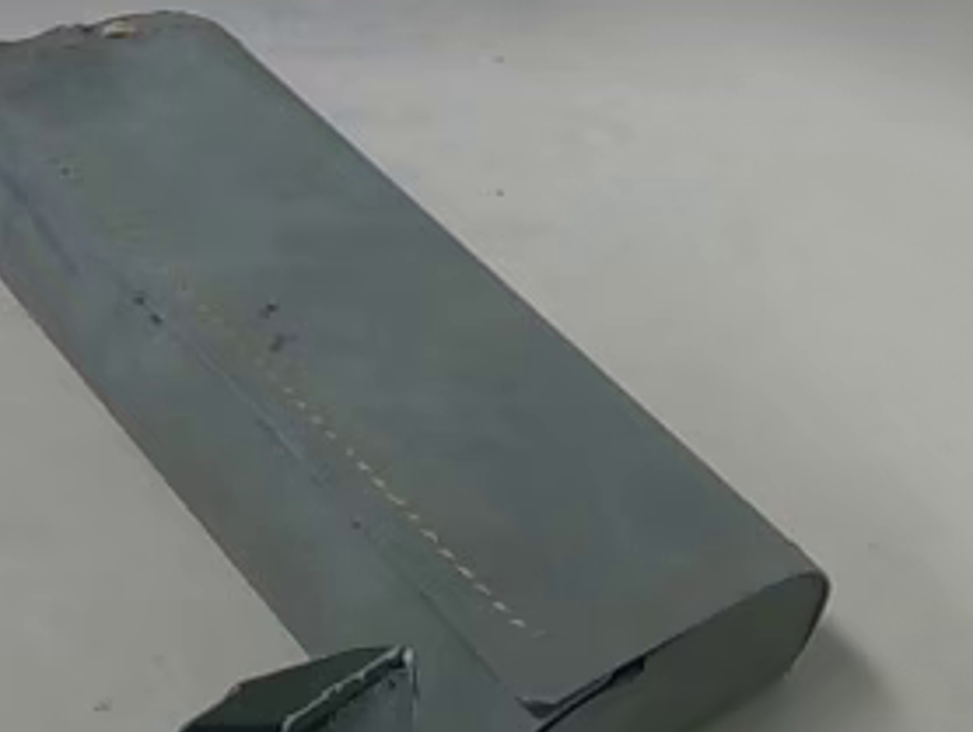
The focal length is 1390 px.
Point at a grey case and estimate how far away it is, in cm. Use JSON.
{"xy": [421, 474], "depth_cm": 15.9}
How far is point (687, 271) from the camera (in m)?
0.241
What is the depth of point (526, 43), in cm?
28.1
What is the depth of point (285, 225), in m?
0.186
